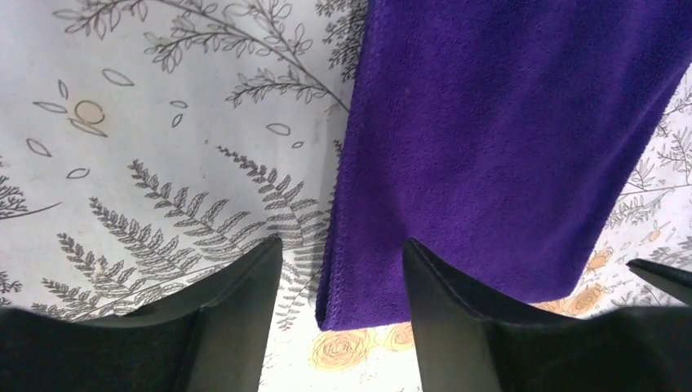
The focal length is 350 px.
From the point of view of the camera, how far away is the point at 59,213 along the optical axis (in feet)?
0.387

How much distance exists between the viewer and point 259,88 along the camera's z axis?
0.394ft

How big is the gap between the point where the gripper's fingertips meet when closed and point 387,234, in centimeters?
2.1

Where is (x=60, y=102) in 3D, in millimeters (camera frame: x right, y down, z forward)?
(-86, -29, 104)

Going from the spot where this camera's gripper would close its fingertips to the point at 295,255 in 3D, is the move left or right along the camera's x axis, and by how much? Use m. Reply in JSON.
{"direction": "left", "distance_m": 0.020}

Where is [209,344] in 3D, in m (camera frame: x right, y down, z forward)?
(-0.029, 0.030, 0.072)

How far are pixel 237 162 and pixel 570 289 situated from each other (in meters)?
0.201

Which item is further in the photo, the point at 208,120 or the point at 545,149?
the point at 545,149

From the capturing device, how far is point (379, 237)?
153 mm

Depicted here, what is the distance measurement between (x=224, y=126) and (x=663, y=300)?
14.88 inches

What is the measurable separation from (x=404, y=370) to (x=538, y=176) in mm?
144

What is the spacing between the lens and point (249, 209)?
0.458ft

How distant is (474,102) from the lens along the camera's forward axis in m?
0.139

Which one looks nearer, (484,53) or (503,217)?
(484,53)

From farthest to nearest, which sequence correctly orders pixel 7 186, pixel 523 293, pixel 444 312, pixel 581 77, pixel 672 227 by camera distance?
1. pixel 672 227
2. pixel 523 293
3. pixel 581 77
4. pixel 7 186
5. pixel 444 312

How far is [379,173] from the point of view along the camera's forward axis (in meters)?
0.140

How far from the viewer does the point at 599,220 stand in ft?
0.627

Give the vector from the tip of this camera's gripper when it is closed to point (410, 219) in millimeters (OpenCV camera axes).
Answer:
(31, -11, 7)

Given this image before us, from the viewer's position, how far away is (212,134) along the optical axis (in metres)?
0.122

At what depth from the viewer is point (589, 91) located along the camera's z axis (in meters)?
0.154

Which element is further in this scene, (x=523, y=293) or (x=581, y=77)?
(x=523, y=293)

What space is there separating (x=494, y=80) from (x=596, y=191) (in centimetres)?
9.5

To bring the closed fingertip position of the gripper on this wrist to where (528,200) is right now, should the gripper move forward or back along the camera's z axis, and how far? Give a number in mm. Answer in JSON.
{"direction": "forward", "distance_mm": 22}

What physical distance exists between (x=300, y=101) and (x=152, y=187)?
61 millimetres

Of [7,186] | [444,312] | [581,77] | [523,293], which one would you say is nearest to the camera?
[444,312]

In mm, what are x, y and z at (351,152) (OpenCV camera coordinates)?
(1, -17, 131)

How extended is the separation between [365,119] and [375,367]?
0.156 metres
